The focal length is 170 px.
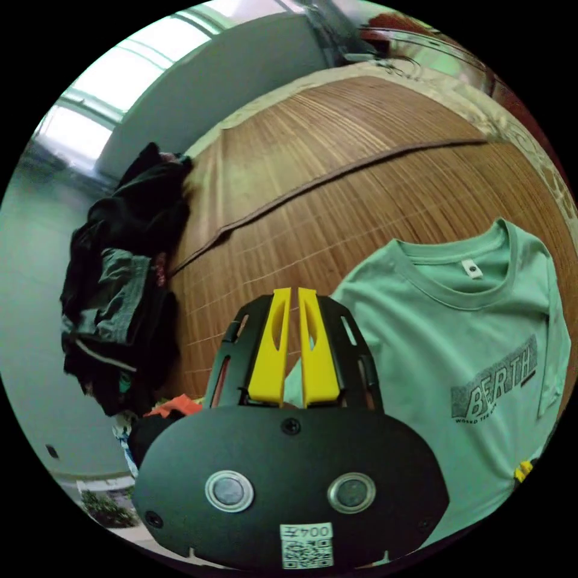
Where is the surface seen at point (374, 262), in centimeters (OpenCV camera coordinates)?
(10.8, -4.1, 20.1)

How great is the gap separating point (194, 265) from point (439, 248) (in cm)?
48.2

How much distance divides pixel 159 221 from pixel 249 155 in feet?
1.06

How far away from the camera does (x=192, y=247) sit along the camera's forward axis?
387 mm

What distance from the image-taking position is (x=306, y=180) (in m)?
0.28

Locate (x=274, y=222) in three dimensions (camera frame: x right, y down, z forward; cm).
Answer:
(-3.0, -13.2, 29.4)

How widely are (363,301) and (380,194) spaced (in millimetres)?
178

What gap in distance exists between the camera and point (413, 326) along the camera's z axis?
176 mm

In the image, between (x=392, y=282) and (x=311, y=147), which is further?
(x=311, y=147)

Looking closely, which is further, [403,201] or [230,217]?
[230,217]

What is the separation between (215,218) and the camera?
36.6cm

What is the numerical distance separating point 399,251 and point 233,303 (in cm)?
27.8

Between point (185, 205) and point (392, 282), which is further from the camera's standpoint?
point (185, 205)

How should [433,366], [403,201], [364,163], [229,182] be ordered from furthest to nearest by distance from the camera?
[229,182] > [364,163] > [403,201] > [433,366]

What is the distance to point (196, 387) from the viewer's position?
312mm

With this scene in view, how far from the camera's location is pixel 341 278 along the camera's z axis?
0.23 meters

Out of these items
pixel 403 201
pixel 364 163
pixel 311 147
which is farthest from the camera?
pixel 311 147

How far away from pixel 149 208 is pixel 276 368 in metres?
0.61

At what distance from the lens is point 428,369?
15.9 centimetres

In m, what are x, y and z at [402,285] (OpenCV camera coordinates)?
(0.141, -0.011, 0.187)

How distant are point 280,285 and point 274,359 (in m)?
0.20

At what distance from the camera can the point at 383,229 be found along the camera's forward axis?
21.4cm

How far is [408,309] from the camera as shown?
18.2cm
